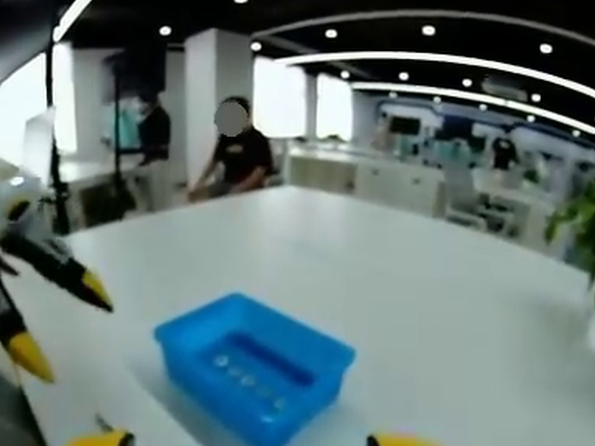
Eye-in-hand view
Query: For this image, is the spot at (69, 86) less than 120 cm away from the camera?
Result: No
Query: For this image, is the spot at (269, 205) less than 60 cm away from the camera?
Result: No
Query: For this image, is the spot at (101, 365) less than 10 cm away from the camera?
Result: No
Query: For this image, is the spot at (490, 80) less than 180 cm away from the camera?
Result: No
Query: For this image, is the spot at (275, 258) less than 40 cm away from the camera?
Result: No
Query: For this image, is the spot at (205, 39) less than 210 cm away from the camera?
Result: No
